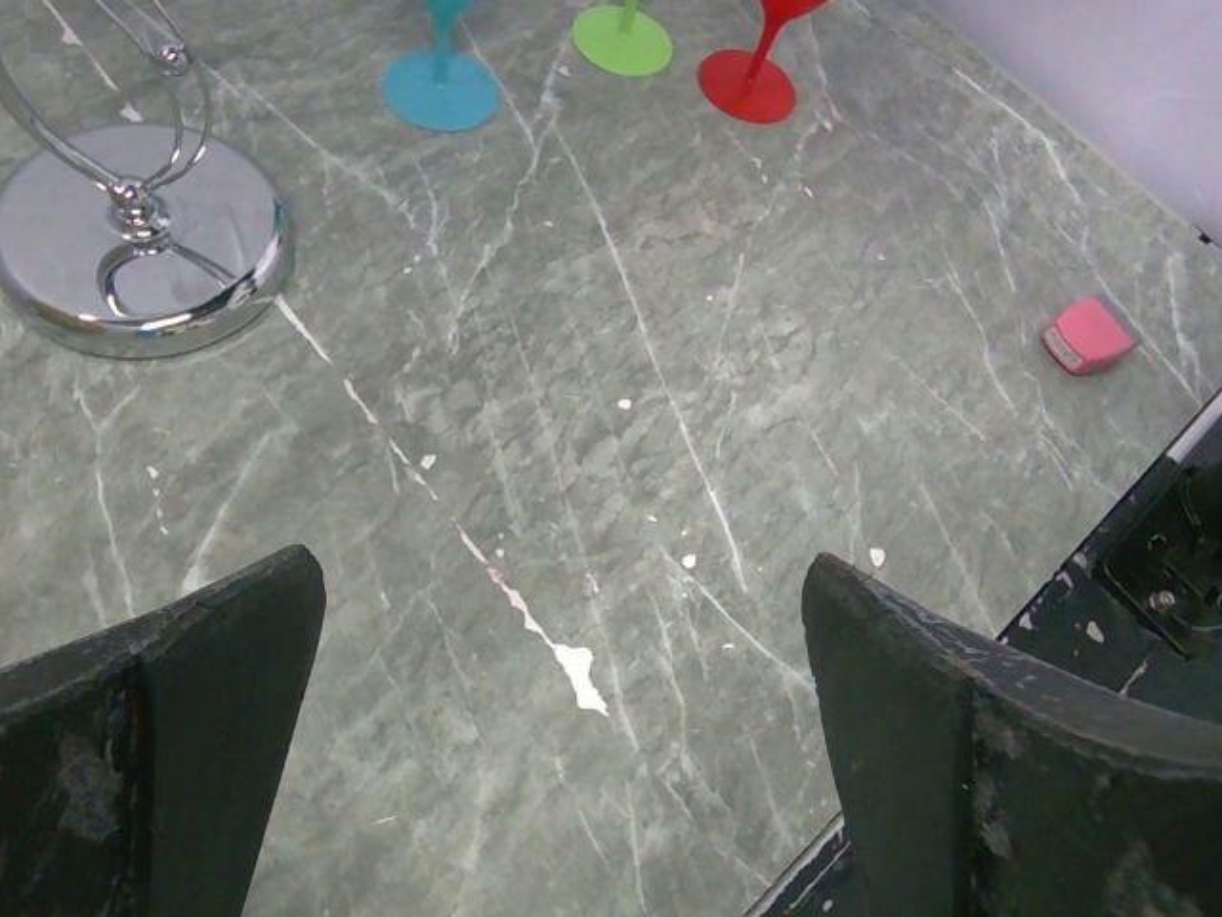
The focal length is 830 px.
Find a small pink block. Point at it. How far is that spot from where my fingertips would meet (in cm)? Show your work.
Where the fingertips would meet: at (559, 561), depth ≈ 14.9 cm
Small pink block: at (1087, 339), depth ≈ 52.6 cm
Forward = object depth - fingertip depth = 52.6 - 14.9 = 37.7 cm
Right of the fingertips ≈ 32.4 cm
Down from the fingertips ≈ -9.8 cm
Total distance = √(forward² + right² + down²) = √(37.7² + 32.4² + (-9.8)²) = 50.7 cm
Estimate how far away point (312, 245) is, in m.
0.46
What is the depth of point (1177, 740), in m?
0.07
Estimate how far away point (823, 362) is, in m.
0.50
